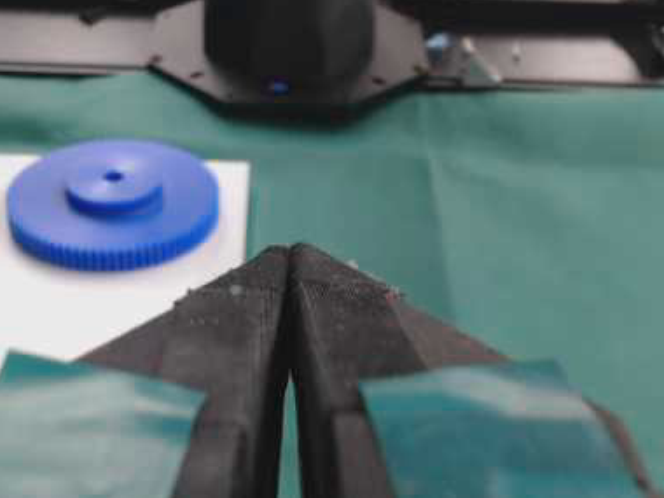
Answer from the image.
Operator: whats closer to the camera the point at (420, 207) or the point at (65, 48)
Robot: The point at (420, 207) is the nearer one.
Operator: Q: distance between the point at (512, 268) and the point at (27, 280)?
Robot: Estimated: 0.26 m.
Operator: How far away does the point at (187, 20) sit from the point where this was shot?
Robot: Close to 0.82 m.
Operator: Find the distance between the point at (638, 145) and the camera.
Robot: Looks like 0.73 m.
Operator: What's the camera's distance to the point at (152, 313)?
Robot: The point at (152, 313) sits about 0.55 m away.
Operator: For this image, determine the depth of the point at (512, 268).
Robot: Roughly 0.61 m.
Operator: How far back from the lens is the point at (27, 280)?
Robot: Depth: 0.56 m.
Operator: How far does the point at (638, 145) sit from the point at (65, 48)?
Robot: I'd say 0.41 m.
